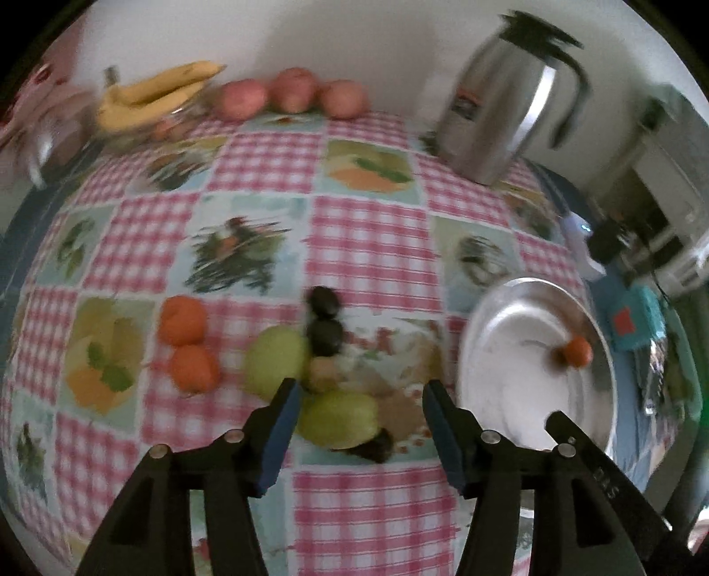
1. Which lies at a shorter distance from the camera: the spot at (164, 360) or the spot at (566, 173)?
the spot at (164, 360)
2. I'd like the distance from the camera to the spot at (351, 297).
224 millimetres
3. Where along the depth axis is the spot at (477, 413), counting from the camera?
202 millimetres
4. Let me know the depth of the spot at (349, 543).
144 millimetres
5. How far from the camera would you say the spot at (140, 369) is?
164 millimetres
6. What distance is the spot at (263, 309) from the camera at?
206 millimetres
